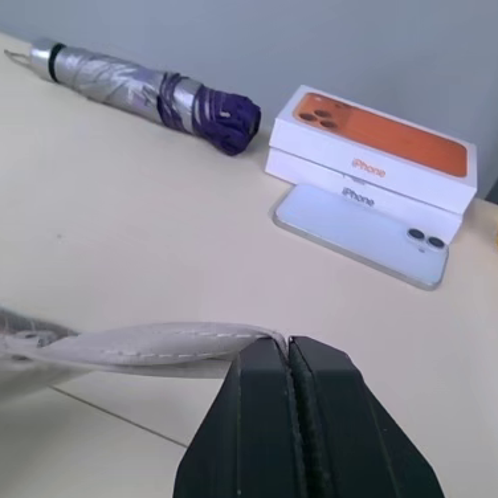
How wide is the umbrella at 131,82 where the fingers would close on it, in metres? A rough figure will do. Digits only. 0.05
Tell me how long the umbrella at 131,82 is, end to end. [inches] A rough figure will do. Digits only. 10
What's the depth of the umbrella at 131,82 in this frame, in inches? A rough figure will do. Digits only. 20
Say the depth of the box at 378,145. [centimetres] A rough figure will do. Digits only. 47
